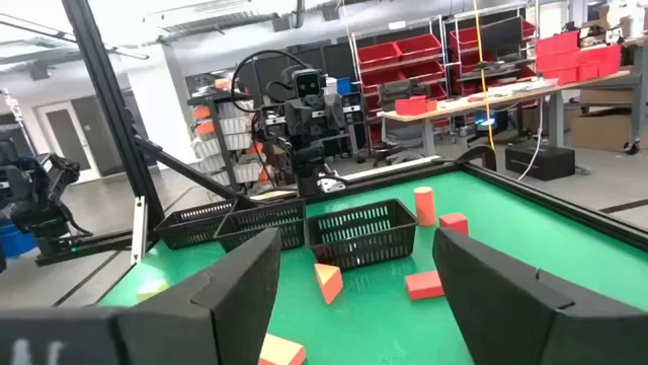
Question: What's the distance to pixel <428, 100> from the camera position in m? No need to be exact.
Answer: 2.4 m

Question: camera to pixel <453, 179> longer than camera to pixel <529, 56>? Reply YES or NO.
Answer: NO

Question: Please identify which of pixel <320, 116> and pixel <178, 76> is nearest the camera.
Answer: Pixel <320, 116>

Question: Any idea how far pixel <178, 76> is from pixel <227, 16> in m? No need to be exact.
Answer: 1.0 m

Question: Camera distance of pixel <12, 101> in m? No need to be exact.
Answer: 3.6 m

